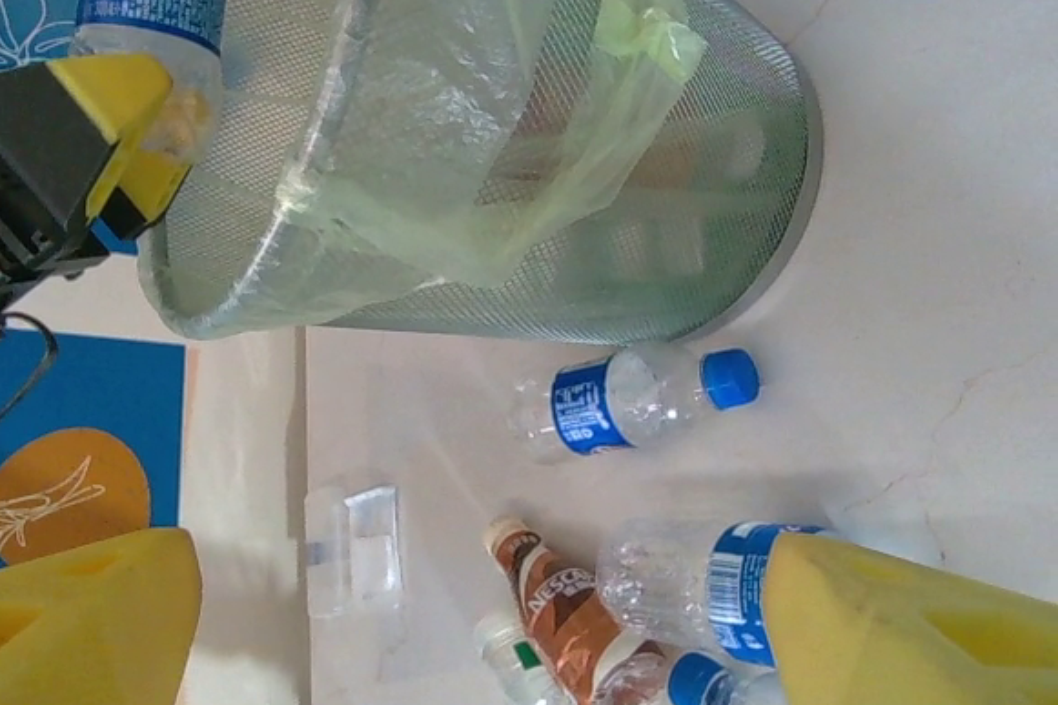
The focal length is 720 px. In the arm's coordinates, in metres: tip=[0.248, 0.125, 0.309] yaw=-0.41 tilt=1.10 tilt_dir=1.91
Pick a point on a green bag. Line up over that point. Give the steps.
Green bag: pixel (492, 93)
Going straight down, the gripper lands: right of the image
Offset right in the image ≈ -0.072 m
Offset up in the image ≈ 0.125 m
Image right, in the arm's axes = (cos(yaw), sin(yaw)) = (cos(-0.41), sin(-0.41)) = (0.917, -0.399)
Image up, in the arm's axes = (-sin(yaw), cos(yaw)) = (0.399, 0.917)
Move = offset right * image right + offset up * image up = -0.072 * (0.917, -0.399) + 0.125 * (0.399, 0.917) = (-0.016, 0.143) m
Target = tip + move = (0.248, 0.125) + (-0.016, 0.143) = (0.232, 0.268) m
Length of the move = sqrt((-0.016)^2 + 0.143^2) = 0.144 m
Lined up already (within 0.02 m)? 0.144 >= 0.02, so no
